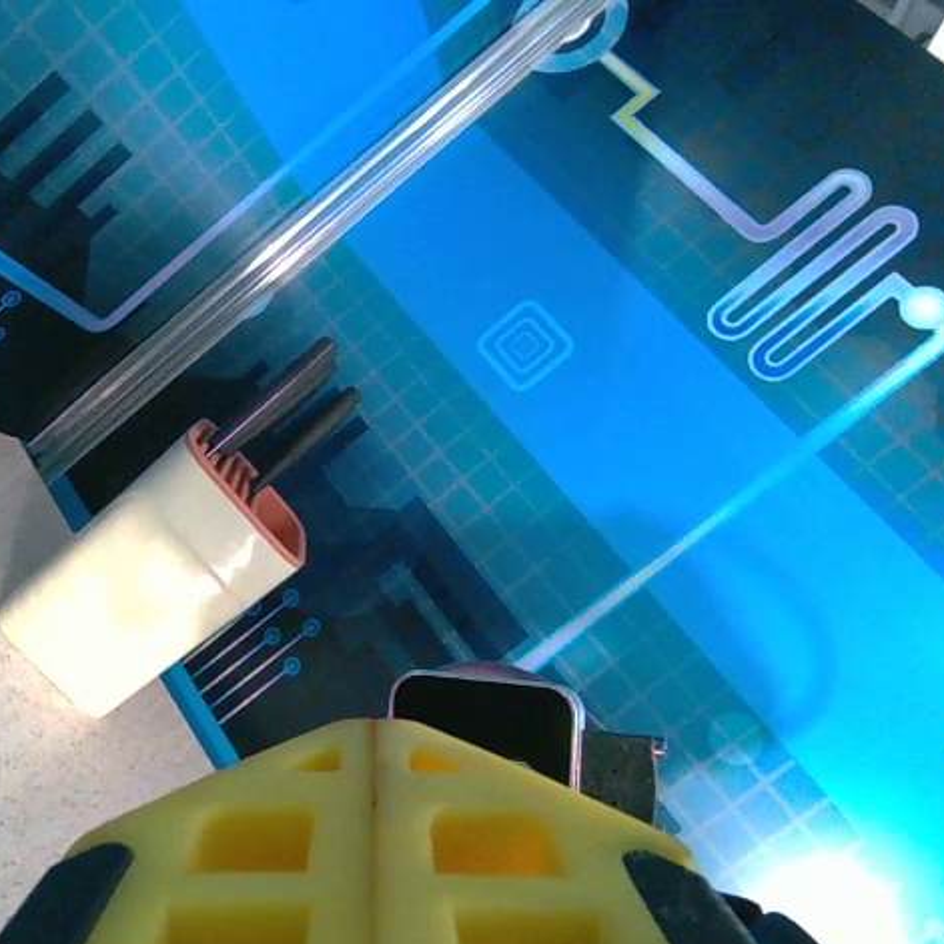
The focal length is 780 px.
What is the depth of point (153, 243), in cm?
76.1
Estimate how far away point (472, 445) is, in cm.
77.5
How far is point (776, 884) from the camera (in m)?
0.635
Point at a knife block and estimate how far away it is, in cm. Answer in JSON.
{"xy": [177, 556], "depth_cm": 56.5}
